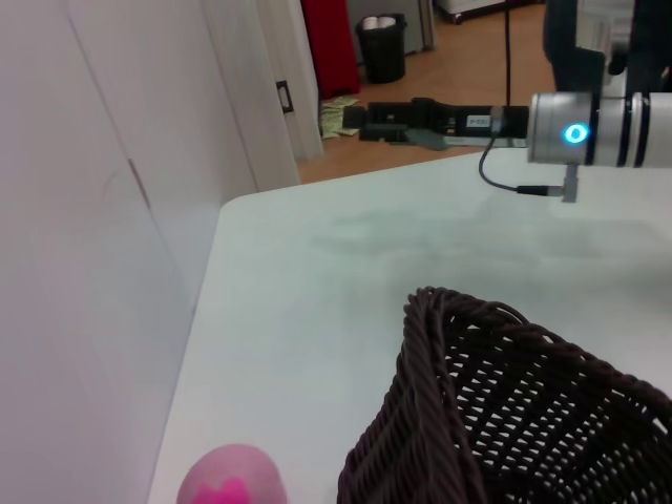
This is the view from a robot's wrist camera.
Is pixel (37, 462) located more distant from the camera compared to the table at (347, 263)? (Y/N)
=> N
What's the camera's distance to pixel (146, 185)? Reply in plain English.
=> The picture puts pixel (146, 185) at a depth of 52.6 centimetres.
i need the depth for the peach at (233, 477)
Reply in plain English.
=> The estimated depth of the peach at (233, 477) from the camera is 36.0 centimetres.
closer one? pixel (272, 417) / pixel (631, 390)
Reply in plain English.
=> For pixel (272, 417) versus pixel (631, 390), closer to the camera is pixel (631, 390).
